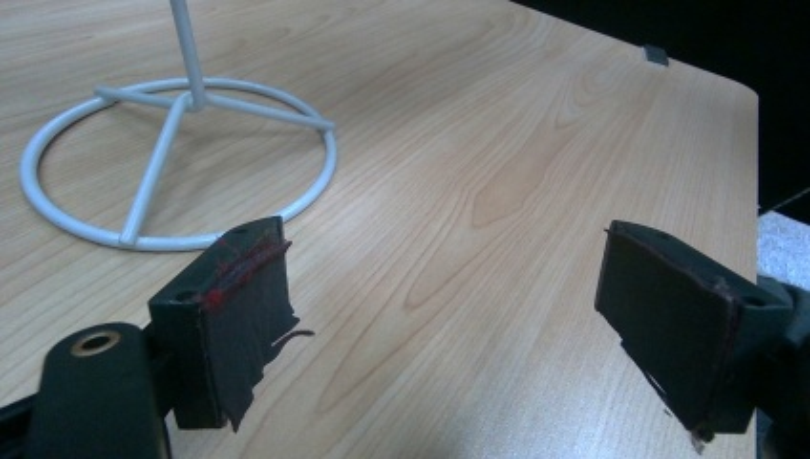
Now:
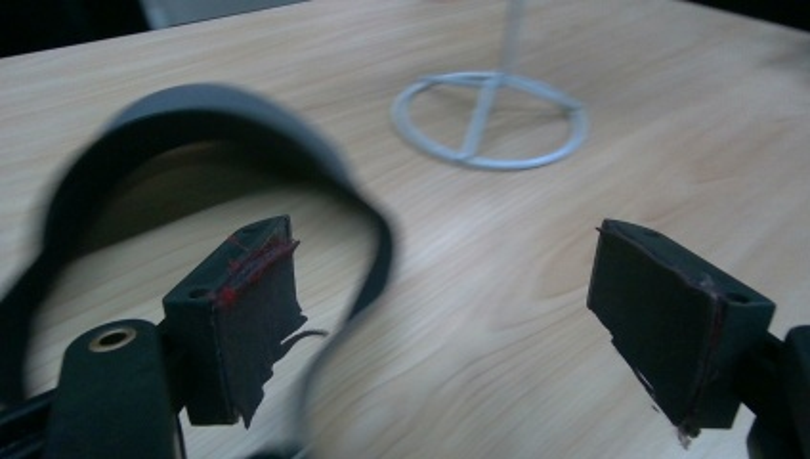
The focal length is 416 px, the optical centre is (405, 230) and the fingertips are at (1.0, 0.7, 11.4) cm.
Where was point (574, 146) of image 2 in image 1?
[315, 193]
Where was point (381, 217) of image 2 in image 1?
out of view
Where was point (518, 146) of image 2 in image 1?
[239, 198]
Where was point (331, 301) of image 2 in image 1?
out of view
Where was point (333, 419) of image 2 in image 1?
out of view
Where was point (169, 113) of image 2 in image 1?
out of view
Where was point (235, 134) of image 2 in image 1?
out of view
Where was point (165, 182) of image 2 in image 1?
out of view
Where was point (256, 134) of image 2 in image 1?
out of view
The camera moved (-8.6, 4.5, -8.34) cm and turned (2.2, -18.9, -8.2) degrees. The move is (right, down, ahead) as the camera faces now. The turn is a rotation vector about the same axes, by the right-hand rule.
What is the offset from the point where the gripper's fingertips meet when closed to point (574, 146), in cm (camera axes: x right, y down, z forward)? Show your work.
Match in image 1: (315, 193)
Lens distortion: small
With the camera's turn undone = (315, 193) rotated by (-2.2, 18.9, 8.2) degrees = (458, 207)
Disparity in x = 458 - 574 = -116 px
Pixels from centre = 458 - 405 = 53 px
Depth = (focal length × move right - pixels from centre × move ahead) / disparity = (416 × (-8.6) - 53 × (-8.34)) / (-116) = (-3577.6 - (-442.02)) / (-116) = -3135.58 / (-116) = 27.0 cm
Right of the camera = (x - centre x) × depth / focal length = (574 - 405) × 27.0 / 416 = 11.0 cm
Down from the camera = (y - centre y) × depth / focal length = (146 - 230) × 27.0 / 416 = -5.5 cm
Offset = (right, down, depth) - fingertips = (11.0, -5.5, 27.0) - (1.0, 0.7, 11.4) = (10.0, -6.2, 15.6) cm
Would the fingertips close on that exact spot? no
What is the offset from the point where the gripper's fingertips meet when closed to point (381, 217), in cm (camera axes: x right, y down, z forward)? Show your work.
Match in image 1: out of view, so can't triangulate
Depth ≈ 21.5 cm
Right of the camera = (x - centre x) × depth / focal length = (381 - 405) × 21.5 / 416 = -1.2 cm
Down from the camera = (y - centre y) × depth / focal length = (217 - 230) × 21.5 / 416 = -0.7 cm
Offset = (right, down, depth) - fingertips = (-1.2, -0.7, 21.5) - (1.0, 0.7, 11.4) = (-2.2, -1.4, 10.1) cm
Would the fingertips close on that exact spot? no
